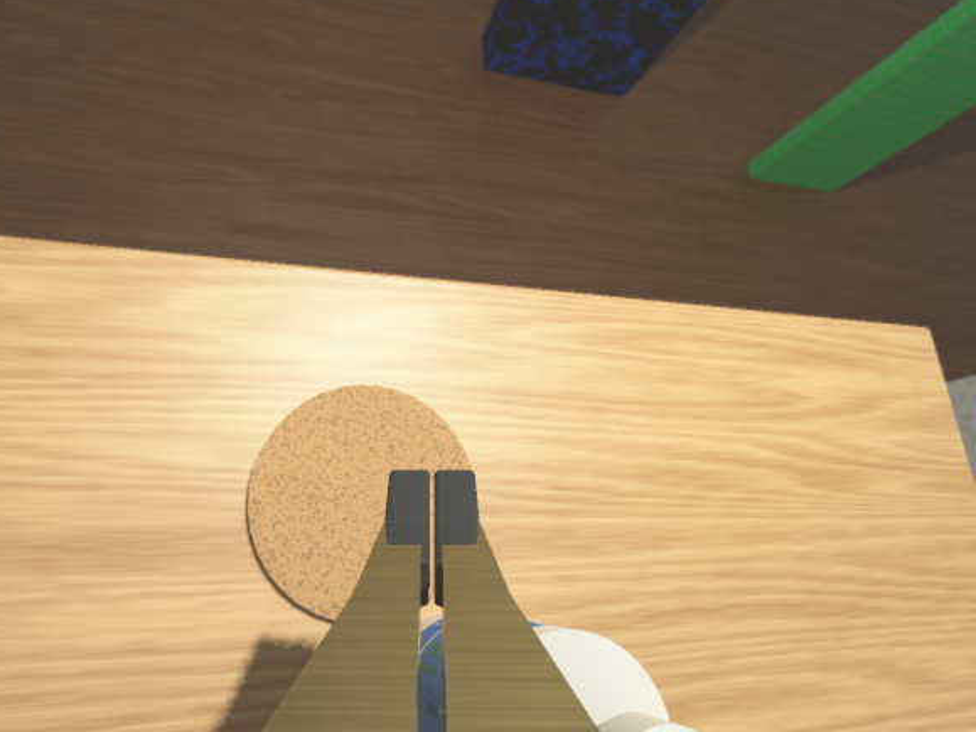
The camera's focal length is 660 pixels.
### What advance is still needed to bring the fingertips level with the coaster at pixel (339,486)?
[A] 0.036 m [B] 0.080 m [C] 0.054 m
B

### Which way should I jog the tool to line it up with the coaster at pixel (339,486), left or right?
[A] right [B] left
B

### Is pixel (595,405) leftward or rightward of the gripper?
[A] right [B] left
A

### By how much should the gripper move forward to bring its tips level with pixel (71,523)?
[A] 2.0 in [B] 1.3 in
A

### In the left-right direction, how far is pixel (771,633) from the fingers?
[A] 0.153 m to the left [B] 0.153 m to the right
B

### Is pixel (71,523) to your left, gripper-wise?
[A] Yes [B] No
A

